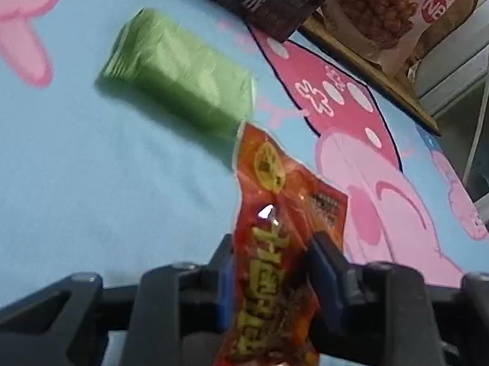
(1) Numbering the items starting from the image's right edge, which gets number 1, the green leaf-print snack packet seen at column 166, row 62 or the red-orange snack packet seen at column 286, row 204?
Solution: the red-orange snack packet
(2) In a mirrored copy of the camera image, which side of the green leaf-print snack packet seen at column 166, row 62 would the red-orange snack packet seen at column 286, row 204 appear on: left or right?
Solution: left
